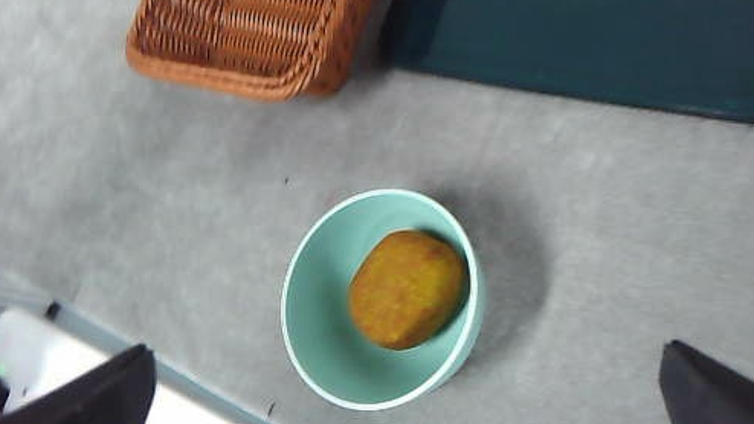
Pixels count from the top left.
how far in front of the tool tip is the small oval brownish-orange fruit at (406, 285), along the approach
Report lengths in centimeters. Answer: 22.8 centimeters
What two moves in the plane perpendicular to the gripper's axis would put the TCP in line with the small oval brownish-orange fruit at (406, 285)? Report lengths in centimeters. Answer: 0.1 centimeters left, 10.8 centimeters down
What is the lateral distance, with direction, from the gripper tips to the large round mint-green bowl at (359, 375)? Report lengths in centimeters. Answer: 2.7 centimeters left
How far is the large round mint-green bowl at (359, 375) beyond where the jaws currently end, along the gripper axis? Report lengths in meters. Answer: 0.219 meters
